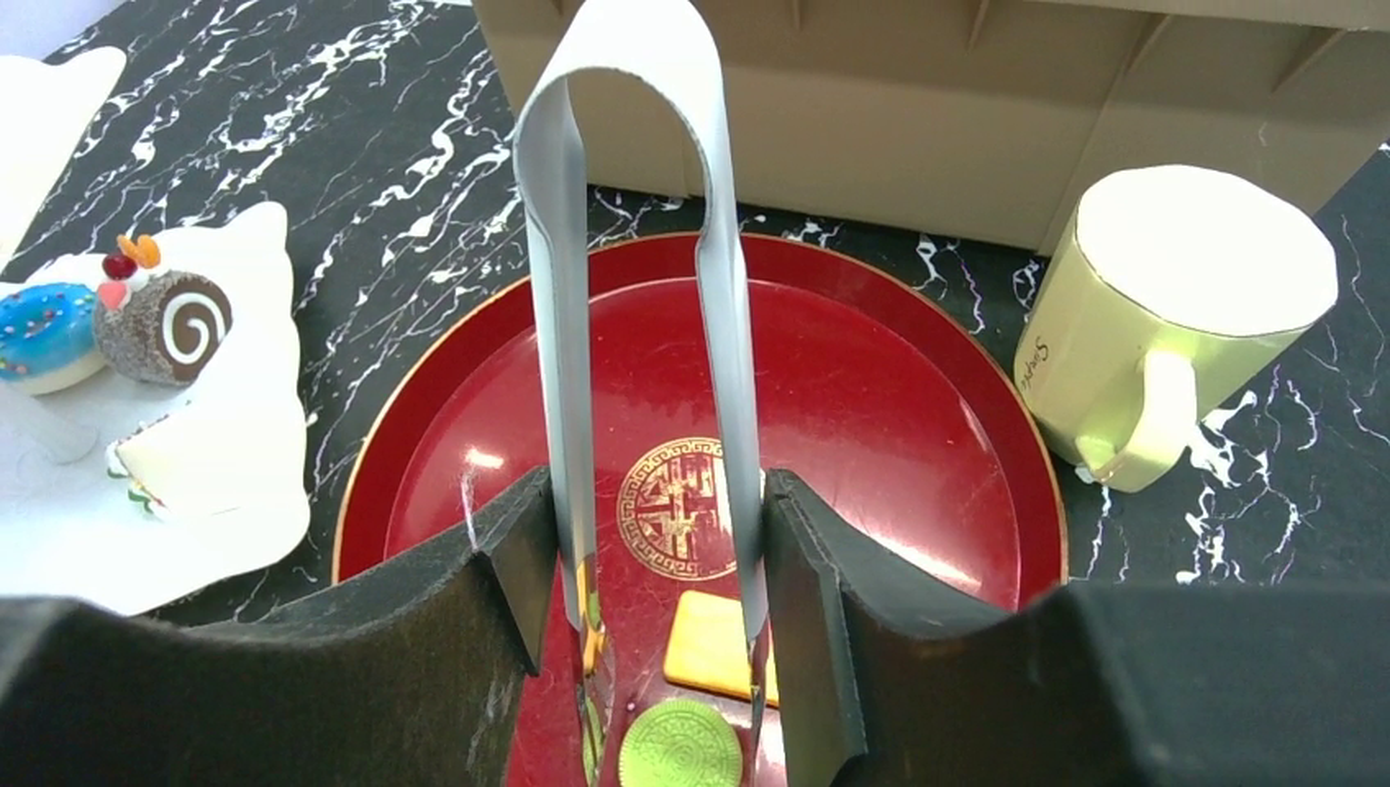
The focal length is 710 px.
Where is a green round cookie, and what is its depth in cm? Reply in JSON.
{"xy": [677, 753], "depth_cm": 25.1}
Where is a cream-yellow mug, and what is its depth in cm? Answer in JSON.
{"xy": [1189, 282], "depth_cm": 23.7}
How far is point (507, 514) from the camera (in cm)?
11.3
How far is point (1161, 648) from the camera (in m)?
0.03
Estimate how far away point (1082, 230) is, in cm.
25.2
